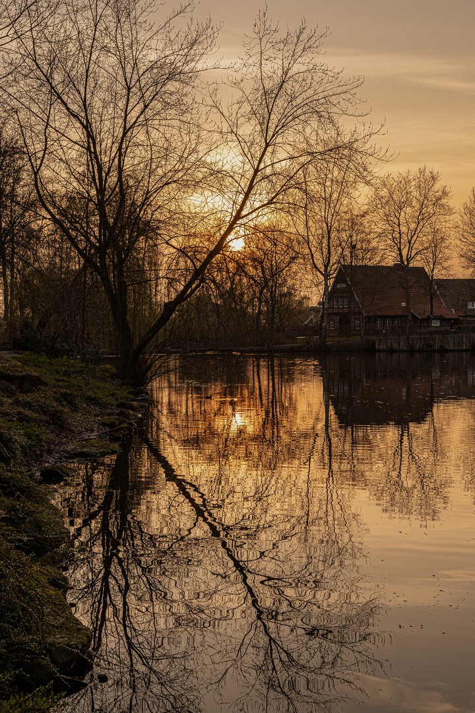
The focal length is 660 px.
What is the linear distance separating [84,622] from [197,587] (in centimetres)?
108

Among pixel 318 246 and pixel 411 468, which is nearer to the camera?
pixel 411 468

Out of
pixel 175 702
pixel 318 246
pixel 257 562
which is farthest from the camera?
pixel 318 246

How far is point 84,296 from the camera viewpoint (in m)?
17.5

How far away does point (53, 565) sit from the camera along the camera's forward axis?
6.31 meters

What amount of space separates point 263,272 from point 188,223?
10.9ft

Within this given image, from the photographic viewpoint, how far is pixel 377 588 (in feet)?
19.2

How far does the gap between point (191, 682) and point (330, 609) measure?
1487 millimetres

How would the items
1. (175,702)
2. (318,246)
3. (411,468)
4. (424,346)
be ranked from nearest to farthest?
(175,702), (411,468), (318,246), (424,346)

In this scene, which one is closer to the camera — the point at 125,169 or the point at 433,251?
the point at 125,169

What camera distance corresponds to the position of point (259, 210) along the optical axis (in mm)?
15422

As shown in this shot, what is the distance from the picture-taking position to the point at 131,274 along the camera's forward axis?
18281mm

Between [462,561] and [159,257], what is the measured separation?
12078 mm

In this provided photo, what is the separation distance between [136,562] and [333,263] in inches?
1921

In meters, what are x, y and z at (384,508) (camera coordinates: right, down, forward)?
(1.87, 1.92, 8.34)

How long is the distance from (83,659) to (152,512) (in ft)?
11.9

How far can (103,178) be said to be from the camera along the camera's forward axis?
19375mm

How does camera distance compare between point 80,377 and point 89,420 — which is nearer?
point 89,420

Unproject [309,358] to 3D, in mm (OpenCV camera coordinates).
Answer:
(5174, 167, 47469)

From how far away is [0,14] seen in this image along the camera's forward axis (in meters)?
9.05

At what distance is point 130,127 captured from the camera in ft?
59.6

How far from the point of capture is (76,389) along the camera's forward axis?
17312 mm

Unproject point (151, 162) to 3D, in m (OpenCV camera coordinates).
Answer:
(-2.30, -5.17, 17.53)
